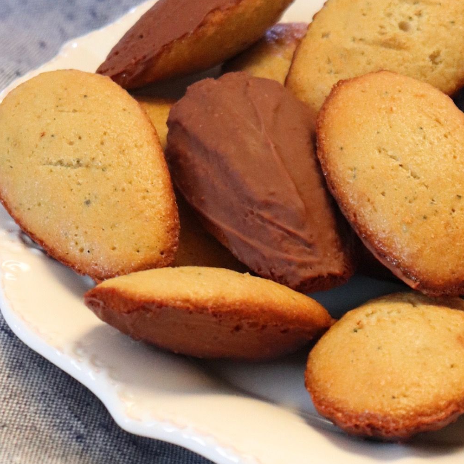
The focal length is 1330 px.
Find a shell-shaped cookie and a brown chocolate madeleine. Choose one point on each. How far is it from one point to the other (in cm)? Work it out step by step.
Shell-shaped cookie: pixel (209, 311), depth ≈ 36.4 cm
Brown chocolate madeleine: pixel (258, 179), depth ≈ 40.0 cm
Offset across the image ≈ 4.0 cm
Depth offset = 40.0 − 36.4 = 3.6 cm
Total distance = √(offset across the image² + depth offset²) = √(4.0² + 3.6²) = 5.4 cm
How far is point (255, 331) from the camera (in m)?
0.38
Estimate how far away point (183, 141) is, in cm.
41.7
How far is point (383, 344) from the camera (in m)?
0.37
